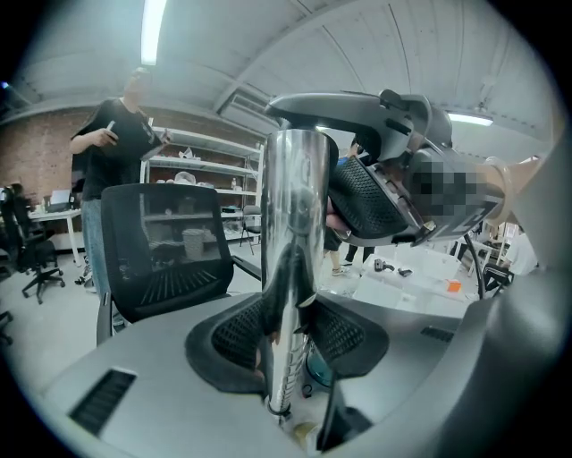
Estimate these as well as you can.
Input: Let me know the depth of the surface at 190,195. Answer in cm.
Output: The surface at 190,195 sits about 53.3 centimetres away.
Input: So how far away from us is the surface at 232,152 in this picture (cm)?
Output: The camera is 272.3 centimetres from the surface at 232,152.
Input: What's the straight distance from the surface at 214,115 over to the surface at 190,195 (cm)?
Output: It's about 308.4 centimetres.
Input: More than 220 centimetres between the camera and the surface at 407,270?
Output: Nope
